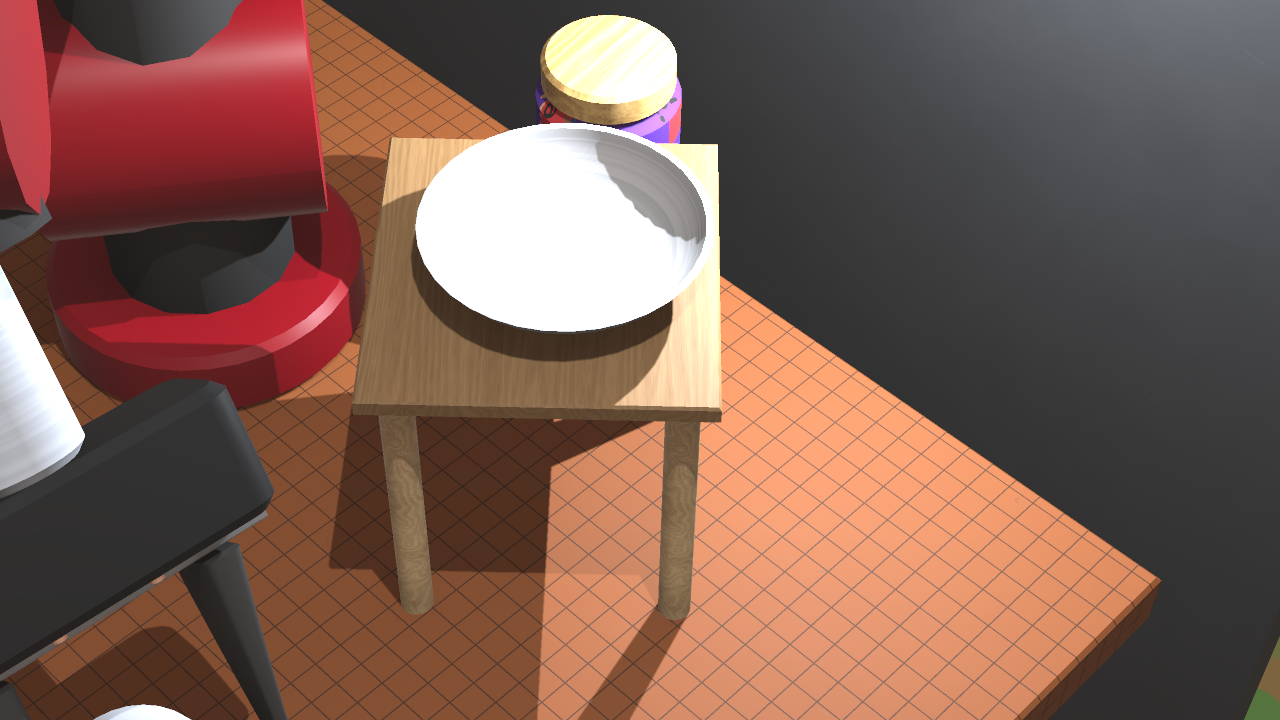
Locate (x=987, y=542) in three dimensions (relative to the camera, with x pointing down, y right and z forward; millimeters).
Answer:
(76, 145, 861)

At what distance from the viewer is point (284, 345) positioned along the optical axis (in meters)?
0.887

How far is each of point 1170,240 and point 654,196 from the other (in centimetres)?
28.7

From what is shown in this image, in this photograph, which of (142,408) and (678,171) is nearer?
(142,408)

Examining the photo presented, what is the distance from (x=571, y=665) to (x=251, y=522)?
204 millimetres

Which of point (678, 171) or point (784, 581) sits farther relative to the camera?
point (784, 581)

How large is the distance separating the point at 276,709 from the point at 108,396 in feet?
0.968

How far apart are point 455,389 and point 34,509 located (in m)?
0.178

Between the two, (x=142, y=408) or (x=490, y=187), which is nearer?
(x=142, y=408)

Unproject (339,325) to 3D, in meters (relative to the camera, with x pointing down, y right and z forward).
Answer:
(-0.015, -0.133, 0.912)

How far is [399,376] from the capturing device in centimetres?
73.2

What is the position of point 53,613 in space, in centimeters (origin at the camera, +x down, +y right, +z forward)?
(7.3, -16.9, 59.5)

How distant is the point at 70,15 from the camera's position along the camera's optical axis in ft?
2.636

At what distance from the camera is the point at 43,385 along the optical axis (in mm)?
597

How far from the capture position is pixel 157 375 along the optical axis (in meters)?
0.880

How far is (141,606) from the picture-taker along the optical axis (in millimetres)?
832

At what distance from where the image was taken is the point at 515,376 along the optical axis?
0.733 m

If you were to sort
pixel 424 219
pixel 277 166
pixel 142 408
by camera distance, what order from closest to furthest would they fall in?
pixel 142 408, pixel 424 219, pixel 277 166

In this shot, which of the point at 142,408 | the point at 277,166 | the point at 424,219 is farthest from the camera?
the point at 277,166

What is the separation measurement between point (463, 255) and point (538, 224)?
34 mm

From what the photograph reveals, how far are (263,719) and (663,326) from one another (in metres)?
0.202

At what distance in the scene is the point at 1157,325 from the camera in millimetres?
980

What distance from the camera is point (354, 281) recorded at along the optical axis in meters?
0.916
